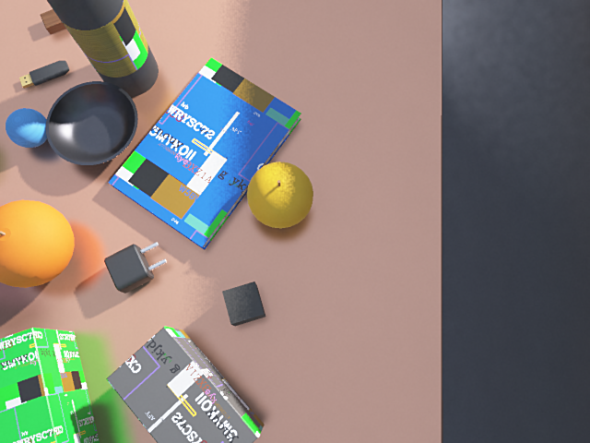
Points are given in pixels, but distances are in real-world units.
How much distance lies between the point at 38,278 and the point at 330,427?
29.4 centimetres

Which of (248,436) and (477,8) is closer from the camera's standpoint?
(248,436)

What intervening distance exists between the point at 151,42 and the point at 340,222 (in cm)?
29.3

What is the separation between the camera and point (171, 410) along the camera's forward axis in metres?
0.391

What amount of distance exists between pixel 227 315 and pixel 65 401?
6.04 inches

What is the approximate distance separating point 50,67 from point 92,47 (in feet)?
0.394

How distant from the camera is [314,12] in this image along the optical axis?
0.567 m

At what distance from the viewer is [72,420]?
41.4cm

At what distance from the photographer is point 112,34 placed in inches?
17.49

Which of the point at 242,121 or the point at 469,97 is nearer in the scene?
the point at 242,121

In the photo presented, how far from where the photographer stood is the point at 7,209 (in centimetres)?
43.7

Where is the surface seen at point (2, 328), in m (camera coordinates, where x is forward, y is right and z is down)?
(0.477, -0.280, 0.102)

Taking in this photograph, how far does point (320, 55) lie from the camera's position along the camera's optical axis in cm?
55.3

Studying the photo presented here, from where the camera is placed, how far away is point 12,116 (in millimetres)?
492

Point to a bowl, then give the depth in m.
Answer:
(91, 123), 0.528 m

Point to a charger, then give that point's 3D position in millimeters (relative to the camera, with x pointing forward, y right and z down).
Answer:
(131,267), at (467, -153, 43)

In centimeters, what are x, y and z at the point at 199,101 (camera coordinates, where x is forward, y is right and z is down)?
(52.3, -10.0, -12.5)

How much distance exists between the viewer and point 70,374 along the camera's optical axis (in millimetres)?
439

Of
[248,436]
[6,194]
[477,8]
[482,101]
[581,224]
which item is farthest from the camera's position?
[477,8]
